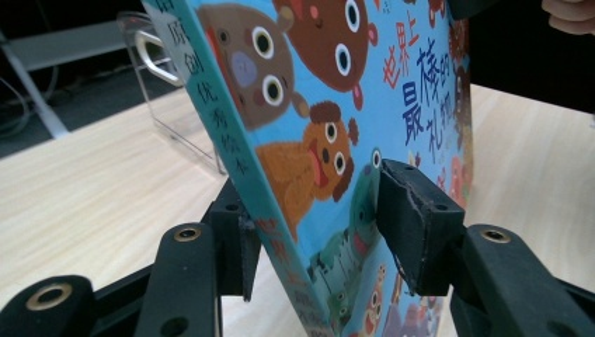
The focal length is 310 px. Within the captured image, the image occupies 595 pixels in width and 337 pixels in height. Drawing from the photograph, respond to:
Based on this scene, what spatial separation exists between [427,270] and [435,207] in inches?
0.61

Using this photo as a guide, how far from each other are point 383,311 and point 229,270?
63mm

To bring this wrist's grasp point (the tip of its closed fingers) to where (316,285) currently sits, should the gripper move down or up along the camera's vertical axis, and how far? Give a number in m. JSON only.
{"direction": "down", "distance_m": 0.021}

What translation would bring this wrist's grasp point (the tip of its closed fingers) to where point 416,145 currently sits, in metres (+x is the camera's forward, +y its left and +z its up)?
(0.044, -0.052, 0.019)

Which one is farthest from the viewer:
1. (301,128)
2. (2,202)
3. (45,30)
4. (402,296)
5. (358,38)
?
(45,30)

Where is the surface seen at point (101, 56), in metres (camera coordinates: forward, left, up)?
(1.992, 1.292, 0.737)

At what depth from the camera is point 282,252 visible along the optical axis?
0.233ft

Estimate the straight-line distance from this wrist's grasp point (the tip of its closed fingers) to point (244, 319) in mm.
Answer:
151

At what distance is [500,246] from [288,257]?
0.04 meters

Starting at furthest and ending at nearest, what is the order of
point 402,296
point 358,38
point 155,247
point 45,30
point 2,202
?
point 45,30 → point 2,202 → point 155,247 → point 402,296 → point 358,38

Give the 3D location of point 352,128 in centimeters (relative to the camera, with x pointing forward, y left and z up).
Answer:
(9.0, -1.6, 1.2)

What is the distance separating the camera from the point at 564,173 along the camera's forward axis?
0.34 meters

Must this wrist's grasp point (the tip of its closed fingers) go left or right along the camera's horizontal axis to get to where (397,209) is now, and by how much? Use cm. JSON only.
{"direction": "right", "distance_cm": 1.8}

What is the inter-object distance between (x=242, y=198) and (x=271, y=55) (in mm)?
32

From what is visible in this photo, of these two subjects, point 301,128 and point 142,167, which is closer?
point 301,128

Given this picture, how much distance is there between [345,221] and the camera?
8.6 centimetres

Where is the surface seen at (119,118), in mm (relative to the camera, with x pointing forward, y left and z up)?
(427, 251, 70)

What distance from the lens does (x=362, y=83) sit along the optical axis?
9.5 centimetres

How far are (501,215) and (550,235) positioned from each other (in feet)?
0.13

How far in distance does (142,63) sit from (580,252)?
18.04 inches

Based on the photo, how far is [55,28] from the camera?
1.53 meters

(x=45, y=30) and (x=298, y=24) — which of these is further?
(x=45, y=30)

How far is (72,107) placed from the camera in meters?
1.74

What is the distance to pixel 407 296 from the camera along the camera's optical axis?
139mm

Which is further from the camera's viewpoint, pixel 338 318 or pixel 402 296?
pixel 402 296

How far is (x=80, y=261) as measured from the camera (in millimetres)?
251

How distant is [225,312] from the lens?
22.0 centimetres
